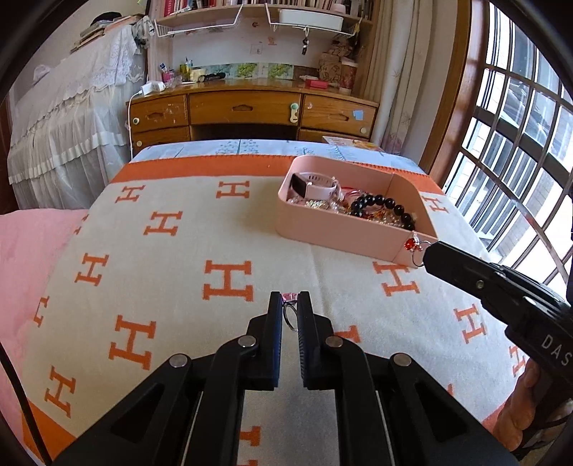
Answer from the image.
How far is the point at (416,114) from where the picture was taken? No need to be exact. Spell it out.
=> Twenty-eight inches
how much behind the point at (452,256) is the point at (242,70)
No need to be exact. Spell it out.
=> Thirty-eight inches
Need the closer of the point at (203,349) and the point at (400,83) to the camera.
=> The point at (203,349)
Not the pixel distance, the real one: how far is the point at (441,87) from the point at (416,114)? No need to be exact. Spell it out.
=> Eight inches
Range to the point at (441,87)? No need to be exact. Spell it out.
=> Twenty-one inches
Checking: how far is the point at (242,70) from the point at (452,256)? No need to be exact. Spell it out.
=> Fifty-nine inches
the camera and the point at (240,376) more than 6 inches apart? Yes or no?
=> No
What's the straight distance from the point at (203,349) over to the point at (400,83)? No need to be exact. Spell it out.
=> Forty-three inches
